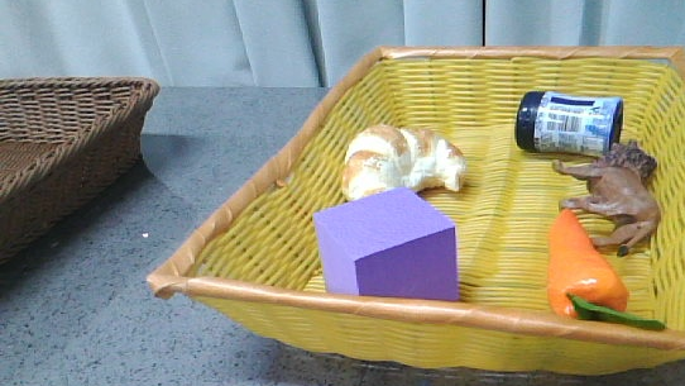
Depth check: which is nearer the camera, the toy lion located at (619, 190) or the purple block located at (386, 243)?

purple block

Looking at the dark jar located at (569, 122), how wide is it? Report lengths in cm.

4.6

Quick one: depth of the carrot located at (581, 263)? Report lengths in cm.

33.0

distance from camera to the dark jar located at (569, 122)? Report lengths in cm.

49.3

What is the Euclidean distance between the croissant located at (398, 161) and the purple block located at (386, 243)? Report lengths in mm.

159

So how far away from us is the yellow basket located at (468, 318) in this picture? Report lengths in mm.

269

